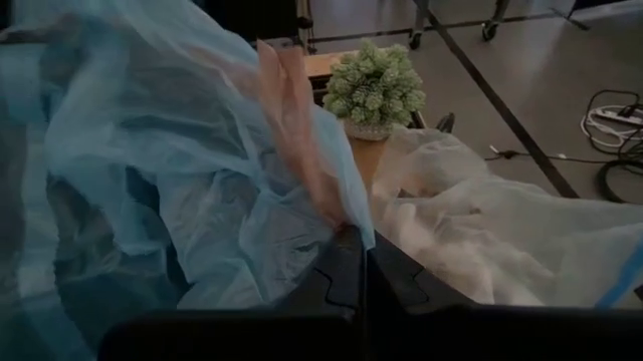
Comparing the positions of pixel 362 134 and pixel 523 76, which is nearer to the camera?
pixel 362 134

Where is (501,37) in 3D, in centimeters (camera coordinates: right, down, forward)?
(138.7, -113.6, 252.9)

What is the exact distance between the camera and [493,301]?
0.288m

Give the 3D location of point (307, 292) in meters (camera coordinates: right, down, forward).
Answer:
(-0.003, 0.021, 0.061)

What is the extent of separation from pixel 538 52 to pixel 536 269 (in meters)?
2.653

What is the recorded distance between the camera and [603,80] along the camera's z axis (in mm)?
2061

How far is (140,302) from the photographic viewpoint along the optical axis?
0.483ft

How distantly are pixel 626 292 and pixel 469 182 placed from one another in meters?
0.169

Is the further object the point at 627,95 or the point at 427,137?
the point at 627,95

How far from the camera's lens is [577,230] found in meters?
0.319

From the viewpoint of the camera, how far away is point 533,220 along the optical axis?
0.330 m

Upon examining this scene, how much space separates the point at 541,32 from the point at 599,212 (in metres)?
2.914

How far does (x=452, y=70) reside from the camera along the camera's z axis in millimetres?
2254

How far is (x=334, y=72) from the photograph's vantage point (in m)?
0.466

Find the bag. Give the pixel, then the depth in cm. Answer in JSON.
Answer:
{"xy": [482, 231], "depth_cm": 32.2}

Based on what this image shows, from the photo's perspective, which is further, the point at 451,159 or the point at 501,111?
the point at 501,111

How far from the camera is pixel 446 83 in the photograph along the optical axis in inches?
84.93

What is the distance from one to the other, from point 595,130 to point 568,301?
6.425ft
